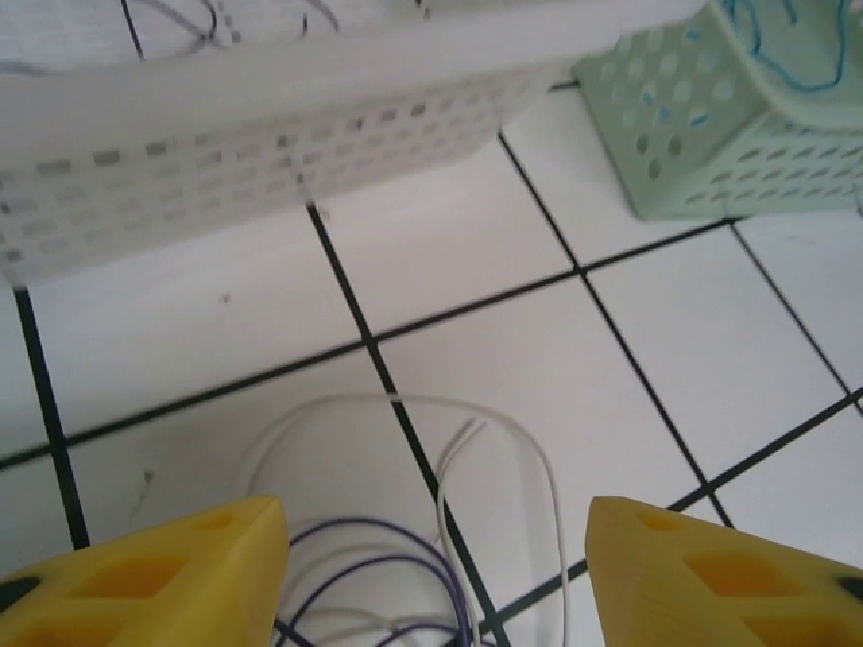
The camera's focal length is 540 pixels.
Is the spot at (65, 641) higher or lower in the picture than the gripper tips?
Lower.

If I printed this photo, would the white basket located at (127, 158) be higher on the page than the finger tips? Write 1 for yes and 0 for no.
1.

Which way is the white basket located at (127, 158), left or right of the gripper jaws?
Left.

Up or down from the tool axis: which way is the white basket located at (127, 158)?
Up.

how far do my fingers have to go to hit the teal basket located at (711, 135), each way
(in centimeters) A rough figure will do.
11 centimetres to the right, 5 centimetres up, 15 centimetres forward.

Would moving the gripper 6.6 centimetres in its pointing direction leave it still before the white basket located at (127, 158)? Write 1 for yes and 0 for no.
0

